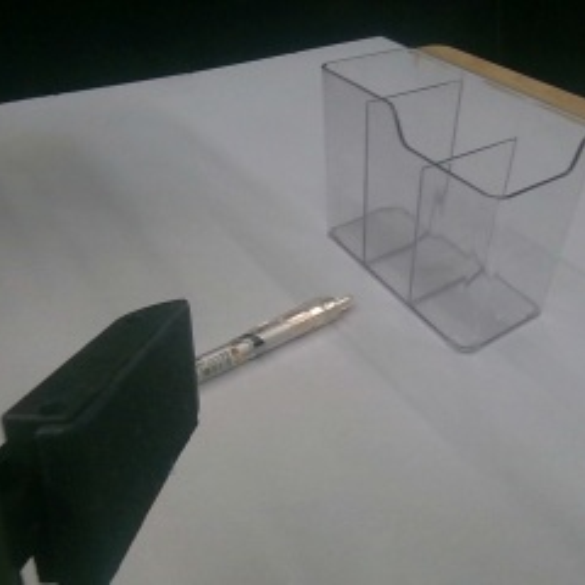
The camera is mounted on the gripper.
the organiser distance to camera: 21 centimeters.
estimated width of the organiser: 13 centimeters.
